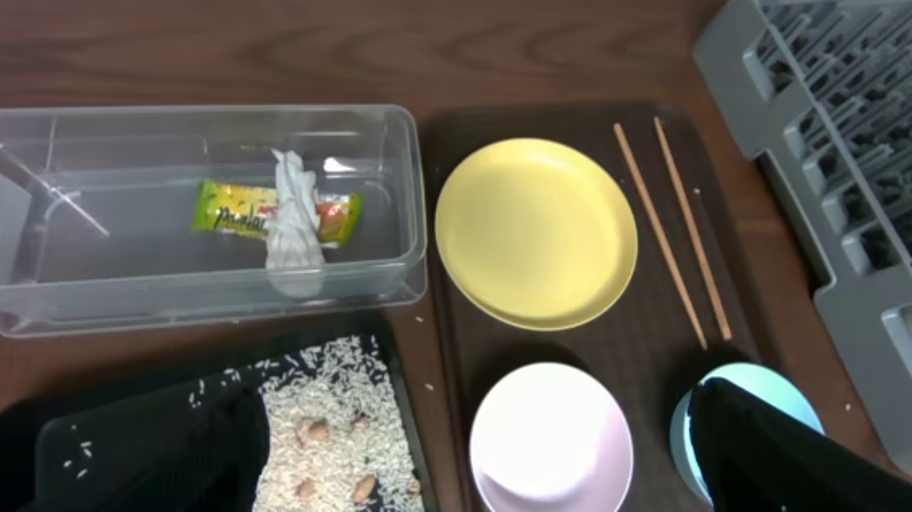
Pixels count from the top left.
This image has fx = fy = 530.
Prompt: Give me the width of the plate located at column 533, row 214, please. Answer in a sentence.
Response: It's about 0.183 m across.

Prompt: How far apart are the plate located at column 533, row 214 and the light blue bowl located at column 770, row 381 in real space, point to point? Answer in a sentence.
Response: It's about 0.241 m.

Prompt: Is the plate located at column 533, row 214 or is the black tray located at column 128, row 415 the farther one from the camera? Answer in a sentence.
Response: It's the plate.

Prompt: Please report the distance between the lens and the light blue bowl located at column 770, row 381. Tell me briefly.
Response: 0.422 m, roughly.

